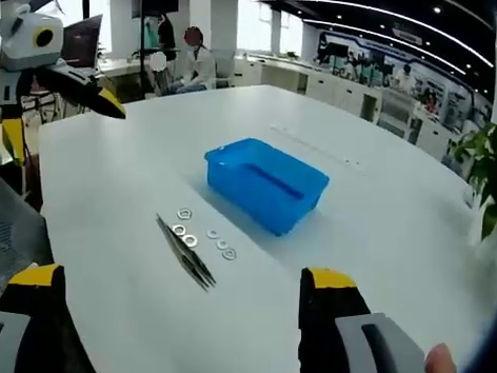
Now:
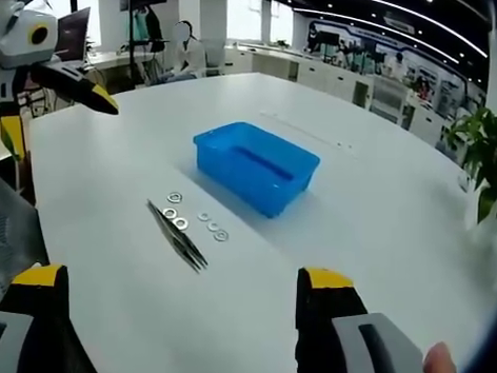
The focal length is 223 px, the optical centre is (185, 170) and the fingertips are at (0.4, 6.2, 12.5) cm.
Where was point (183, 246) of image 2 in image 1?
[192, 264]
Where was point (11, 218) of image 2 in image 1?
[16, 224]
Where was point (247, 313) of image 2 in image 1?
[253, 331]
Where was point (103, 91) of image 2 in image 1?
[113, 98]
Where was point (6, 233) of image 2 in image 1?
[12, 238]
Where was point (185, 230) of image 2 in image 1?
[195, 247]
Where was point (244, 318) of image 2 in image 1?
[250, 336]
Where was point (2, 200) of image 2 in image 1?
[8, 207]
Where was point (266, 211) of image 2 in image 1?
[275, 229]
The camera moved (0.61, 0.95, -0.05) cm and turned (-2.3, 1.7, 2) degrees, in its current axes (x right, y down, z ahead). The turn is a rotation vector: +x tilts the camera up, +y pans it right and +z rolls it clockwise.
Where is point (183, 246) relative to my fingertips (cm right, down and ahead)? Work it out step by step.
Match in image 1: (192, 264)
Lens distortion: small
With the camera's turn undone = (192, 264) rotated by (2.3, -1.7, -2) degrees = (188, 253)
Parallax in y = 253 - 246 = 7 px, too small to triangulate
Depth ~ 23.9 cm
Right of the camera ~ -0.2 cm
Down from the camera ~ 8.4 cm
From the fingertips = (right, down, depth) - fingertips = (-0.2, 8.4, 23.9) - (0.4, 6.2, 12.5) = (-0.6, 2.2, 11.4) cm
Between the fingers? no
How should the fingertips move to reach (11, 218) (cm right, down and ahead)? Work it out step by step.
Match in image 1: (16, 224)
Lens distortion: too large to triangulate
Depth ~ 22.8 cm
Right of the camera ~ -23.5 cm
Down from the camera ~ 6.5 cm
From the fingertips = (right, down, depth) - fingertips = (-23.5, 6.5, 22.8) - (0.4, 6.2, 12.5) = (-23.9, 0.3, 10.3) cm
Between the fingers? no
